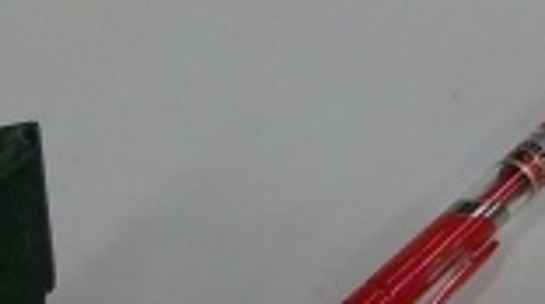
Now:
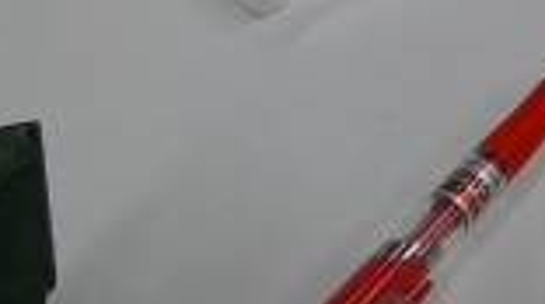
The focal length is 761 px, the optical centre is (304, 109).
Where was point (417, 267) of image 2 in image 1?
[485, 226]
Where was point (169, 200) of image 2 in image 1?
[251, 155]
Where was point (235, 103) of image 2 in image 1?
[313, 72]
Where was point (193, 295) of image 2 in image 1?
[274, 239]
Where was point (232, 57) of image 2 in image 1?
[310, 31]
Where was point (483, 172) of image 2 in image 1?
out of view
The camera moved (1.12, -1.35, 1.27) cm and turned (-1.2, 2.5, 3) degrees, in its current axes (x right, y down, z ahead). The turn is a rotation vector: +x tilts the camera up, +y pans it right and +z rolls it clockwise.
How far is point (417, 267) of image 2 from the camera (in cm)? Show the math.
Match in image 1: (485, 226)
Lens distortion: small
With the camera's turn undone = (485, 226) rotated by (1.2, -2.5, -3) degrees = (455, 200)
Disparity in y = 200 - 267 = -67 px
Pixels from centre = 200 - 109 = 91 px
Depth = (focal length · move down - pixels from centre · move ahead) / disparity = (761 · (-1.35) - 91 · 1.27) / (-67) = (-1027.35 - 115.57) / (-67) = -1142.92 / (-67) = 17.1 cm
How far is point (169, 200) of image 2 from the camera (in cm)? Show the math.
Match in image 1: (251, 155)
Lens distortion: small
With the camera's turn undone = (251, 155) rotated by (1.2, -2.5, -3) degrees = (220, 143)
Disparity in y = 143 - 200 = -57 px
Pixels from centre = 143 - 109 = 34 px
Depth = (focal length · move down - pixels from centre · move ahead) / disparity = (761 · (-1.35) - 34 · 1.27) / (-57) = (-1027.35 - 43.18) / (-57) = -1070.53 / (-57) = 18.8 cm
